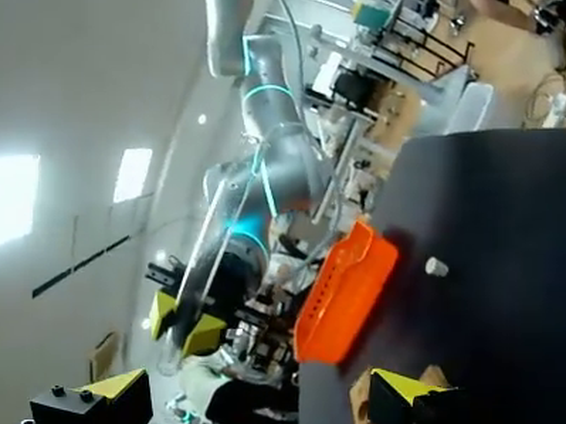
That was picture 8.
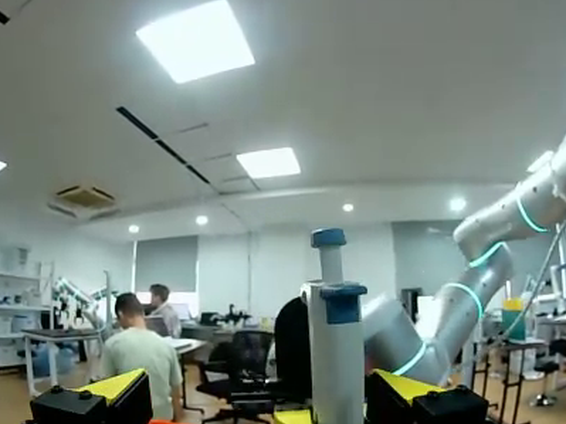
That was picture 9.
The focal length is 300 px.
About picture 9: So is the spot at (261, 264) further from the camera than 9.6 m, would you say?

no

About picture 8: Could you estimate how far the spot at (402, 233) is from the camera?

It's 0.54 m away.

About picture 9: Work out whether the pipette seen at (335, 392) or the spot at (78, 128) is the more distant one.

It's the spot at (78, 128).

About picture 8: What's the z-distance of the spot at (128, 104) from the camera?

It's about 2.52 m away.

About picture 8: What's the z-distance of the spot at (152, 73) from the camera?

About 2.71 m from the camera.

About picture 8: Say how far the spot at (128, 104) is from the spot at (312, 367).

2.82 m or so.

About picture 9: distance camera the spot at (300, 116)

2.55 m from the camera.

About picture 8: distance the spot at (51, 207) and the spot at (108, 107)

Somewhere around 1.00 m.

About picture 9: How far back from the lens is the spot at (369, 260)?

Its depth is about 5.19 m.

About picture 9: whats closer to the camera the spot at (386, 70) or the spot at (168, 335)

The spot at (386, 70) sits closer.

